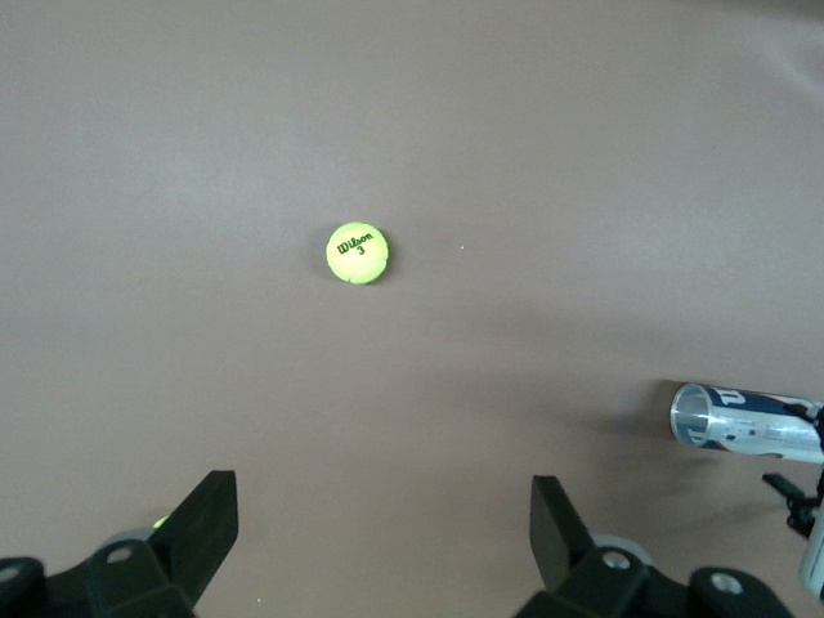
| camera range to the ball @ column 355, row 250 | 21.2 inches |
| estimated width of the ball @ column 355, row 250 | 2.7 inches |
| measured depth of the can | 22.2 inches |
